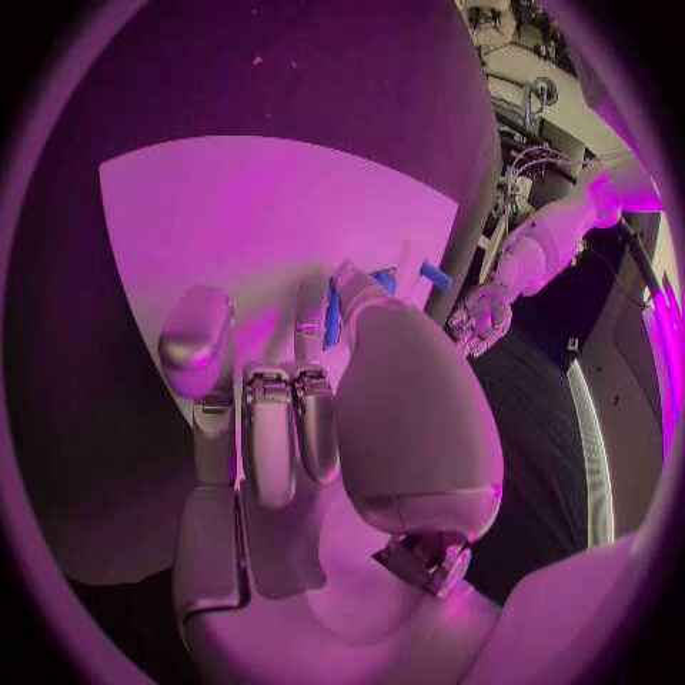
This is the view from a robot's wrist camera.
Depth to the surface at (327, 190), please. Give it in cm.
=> 11.2 centimetres
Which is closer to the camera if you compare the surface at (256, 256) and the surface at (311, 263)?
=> The surface at (256, 256)
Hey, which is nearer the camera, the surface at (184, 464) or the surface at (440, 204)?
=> The surface at (184, 464)
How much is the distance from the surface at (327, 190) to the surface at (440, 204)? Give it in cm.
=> 20.4 centimetres
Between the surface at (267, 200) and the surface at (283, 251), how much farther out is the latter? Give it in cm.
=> 2.2 centimetres
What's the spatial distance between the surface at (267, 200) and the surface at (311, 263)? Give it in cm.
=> 4.9 centimetres
